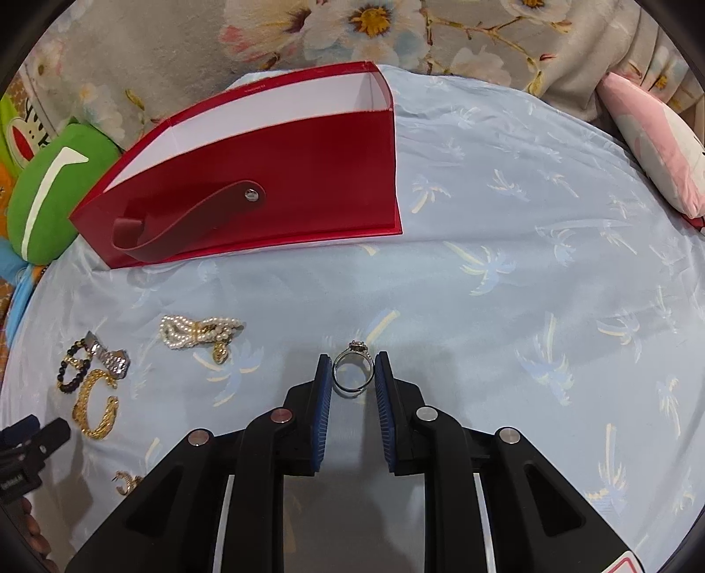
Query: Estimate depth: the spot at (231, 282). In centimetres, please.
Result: 17.5 cm
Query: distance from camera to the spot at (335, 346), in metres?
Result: 0.144 m
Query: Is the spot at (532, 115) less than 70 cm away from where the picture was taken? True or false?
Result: true
